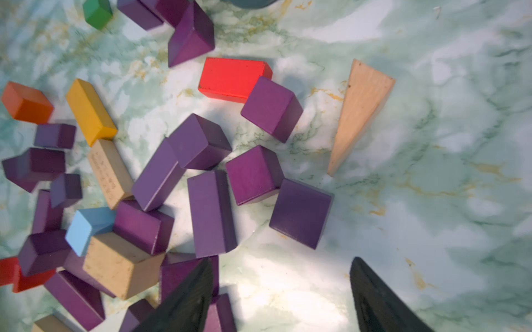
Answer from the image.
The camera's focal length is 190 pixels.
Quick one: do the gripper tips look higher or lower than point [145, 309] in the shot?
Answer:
Higher.
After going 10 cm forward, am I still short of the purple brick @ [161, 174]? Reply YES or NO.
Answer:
NO.
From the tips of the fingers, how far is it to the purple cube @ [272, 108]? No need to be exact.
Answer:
0.09 m.
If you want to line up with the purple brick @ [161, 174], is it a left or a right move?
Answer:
Left.
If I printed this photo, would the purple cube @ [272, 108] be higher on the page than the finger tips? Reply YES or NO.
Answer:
YES.
